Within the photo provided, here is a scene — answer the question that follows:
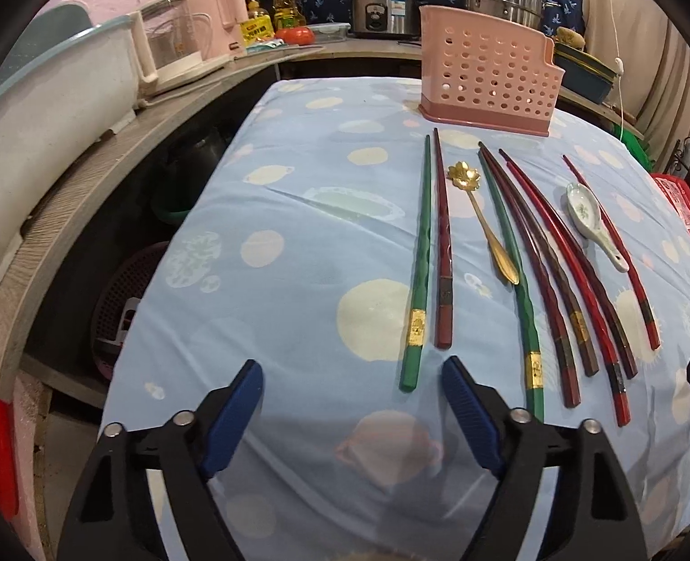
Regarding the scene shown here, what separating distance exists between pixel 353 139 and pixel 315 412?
24.3 cm

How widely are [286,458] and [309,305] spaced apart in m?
0.079

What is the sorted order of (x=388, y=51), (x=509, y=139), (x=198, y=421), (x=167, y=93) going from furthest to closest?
1. (x=388, y=51)
2. (x=167, y=93)
3. (x=509, y=139)
4. (x=198, y=421)

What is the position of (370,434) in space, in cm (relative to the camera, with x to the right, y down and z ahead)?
(1.1, 6.6, 10.6)

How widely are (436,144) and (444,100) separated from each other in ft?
0.273

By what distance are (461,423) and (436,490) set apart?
1.42 inches

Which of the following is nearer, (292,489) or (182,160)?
(292,489)

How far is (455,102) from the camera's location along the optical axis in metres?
0.255

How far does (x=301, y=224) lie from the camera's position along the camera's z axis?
183 mm

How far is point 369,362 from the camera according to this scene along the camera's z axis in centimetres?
12.6

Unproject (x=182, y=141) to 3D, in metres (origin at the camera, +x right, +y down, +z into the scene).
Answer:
(-0.336, -0.289, 0.450)

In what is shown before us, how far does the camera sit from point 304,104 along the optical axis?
0.335 m

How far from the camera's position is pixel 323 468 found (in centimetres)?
9.8

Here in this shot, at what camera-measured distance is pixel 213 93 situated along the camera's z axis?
283 millimetres

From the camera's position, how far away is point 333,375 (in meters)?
0.124

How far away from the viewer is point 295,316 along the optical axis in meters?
0.143

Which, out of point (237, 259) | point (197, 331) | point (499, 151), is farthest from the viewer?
point (499, 151)

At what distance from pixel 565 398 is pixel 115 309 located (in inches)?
25.70

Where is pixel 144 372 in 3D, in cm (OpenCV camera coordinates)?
(-12.1, 5.5, 12.8)

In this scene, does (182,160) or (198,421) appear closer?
(198,421)

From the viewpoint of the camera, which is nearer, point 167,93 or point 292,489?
point 292,489

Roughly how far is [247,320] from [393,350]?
0.079 meters

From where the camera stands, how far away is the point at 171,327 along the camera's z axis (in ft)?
0.476
